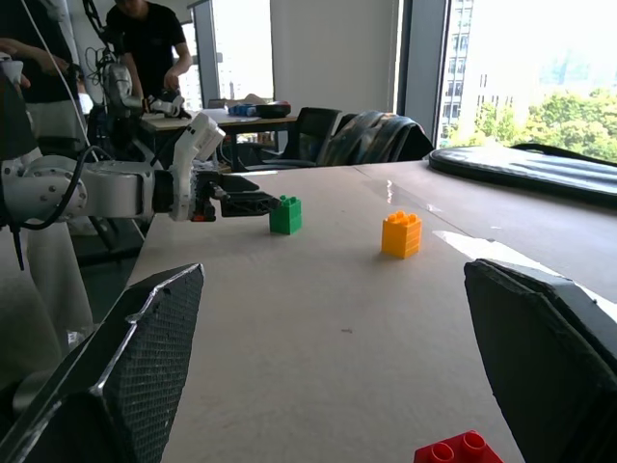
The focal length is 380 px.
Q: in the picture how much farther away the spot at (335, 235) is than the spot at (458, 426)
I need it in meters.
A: 0.260 m
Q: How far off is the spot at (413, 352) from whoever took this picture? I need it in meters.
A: 0.266 m
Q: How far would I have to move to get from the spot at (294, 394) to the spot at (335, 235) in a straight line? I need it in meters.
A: 0.256 m
